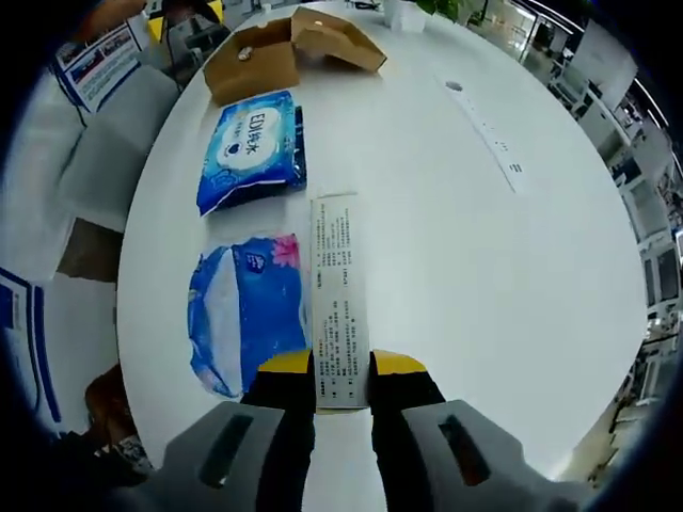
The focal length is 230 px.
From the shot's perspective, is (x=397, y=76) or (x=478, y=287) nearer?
(x=478, y=287)

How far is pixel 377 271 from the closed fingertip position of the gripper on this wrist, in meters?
0.083

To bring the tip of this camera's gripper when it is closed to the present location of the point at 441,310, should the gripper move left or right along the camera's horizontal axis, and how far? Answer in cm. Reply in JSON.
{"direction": "right", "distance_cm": 7.7}

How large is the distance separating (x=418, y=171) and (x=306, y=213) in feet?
0.441

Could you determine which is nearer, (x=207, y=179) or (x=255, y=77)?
(x=207, y=179)

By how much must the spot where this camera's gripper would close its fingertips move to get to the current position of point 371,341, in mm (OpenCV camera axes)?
(13, 21, 51)

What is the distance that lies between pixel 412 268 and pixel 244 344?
0.152m

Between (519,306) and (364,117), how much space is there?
0.987 ft

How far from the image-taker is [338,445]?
0.146m

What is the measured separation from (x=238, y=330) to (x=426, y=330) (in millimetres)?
151

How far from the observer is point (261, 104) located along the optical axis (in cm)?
24.0

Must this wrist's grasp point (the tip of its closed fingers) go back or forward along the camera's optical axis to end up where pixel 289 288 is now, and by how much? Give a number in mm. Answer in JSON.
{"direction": "forward", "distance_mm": 28}

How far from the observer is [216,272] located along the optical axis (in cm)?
15.0

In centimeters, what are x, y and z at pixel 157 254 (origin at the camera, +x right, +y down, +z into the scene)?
(-23.6, 0.3, 21.4)

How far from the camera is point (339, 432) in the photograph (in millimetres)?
151

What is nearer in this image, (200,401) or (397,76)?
(200,401)

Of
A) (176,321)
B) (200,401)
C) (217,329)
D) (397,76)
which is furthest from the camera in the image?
(397,76)

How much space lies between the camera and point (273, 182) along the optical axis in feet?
0.627

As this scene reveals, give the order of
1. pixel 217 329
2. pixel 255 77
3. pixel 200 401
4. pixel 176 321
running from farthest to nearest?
pixel 255 77 > pixel 176 321 > pixel 200 401 > pixel 217 329

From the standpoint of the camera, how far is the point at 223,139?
0.725 ft

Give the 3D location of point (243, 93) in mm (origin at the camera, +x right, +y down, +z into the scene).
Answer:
(-173, -277, 292)

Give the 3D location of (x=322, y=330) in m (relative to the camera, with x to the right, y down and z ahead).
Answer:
(-0.009, 0.037, 0.102)

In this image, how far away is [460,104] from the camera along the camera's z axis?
0.285 meters

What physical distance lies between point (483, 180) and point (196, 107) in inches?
20.83

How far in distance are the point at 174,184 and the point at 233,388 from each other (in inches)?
11.35

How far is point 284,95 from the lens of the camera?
9.43 inches

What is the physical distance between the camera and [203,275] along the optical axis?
0.502 ft
